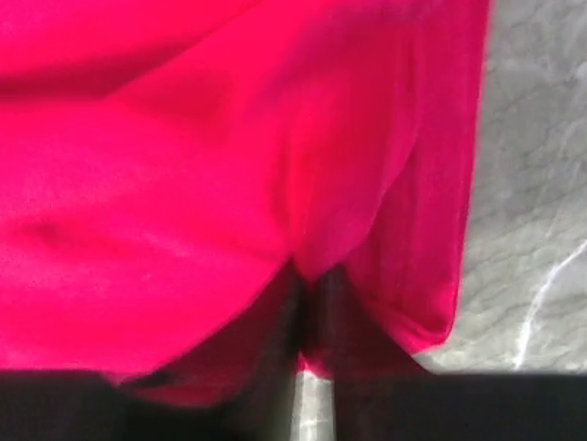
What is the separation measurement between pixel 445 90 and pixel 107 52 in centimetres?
7.1

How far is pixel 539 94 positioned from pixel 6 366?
16.3cm

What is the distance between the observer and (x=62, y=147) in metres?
0.13

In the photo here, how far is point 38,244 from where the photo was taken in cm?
14.7

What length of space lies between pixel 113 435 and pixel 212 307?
12.6cm

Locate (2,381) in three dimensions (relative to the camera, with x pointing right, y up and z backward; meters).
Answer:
(-0.017, -0.009, -0.036)

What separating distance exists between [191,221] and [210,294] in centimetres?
2.4

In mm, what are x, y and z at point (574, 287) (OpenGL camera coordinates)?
(79, -19, -157)

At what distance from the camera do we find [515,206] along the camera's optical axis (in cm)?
14.0

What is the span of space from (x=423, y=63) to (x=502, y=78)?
0.058 feet

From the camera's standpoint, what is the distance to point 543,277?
0.508ft

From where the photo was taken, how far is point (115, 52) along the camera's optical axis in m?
0.12

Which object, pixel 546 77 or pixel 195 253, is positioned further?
pixel 195 253

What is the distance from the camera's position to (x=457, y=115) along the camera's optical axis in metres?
0.12

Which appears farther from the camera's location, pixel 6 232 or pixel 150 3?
pixel 6 232

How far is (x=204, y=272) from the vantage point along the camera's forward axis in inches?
5.97

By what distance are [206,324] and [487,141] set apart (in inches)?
3.53

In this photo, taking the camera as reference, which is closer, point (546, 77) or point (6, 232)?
point (546, 77)

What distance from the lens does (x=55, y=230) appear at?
0.474 feet

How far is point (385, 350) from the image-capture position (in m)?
0.09

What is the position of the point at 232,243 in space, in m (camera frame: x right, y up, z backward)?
(-0.015, -0.006, -0.146)
